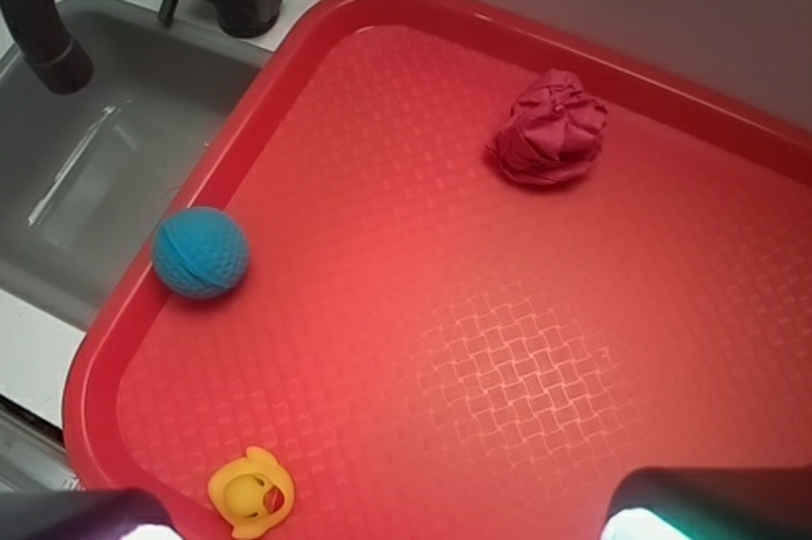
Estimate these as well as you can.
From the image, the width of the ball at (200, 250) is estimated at 0.041 m.
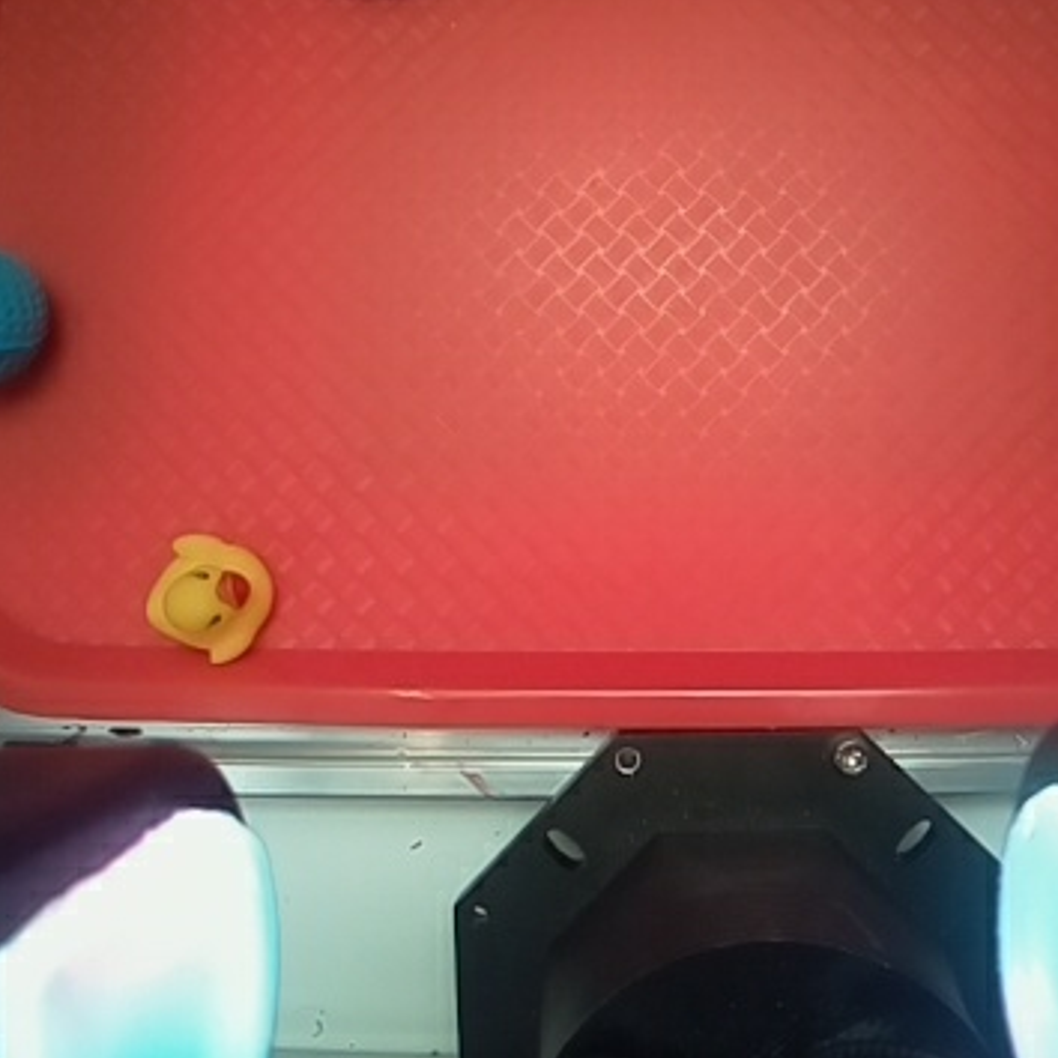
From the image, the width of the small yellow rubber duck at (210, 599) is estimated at 0.030 m.
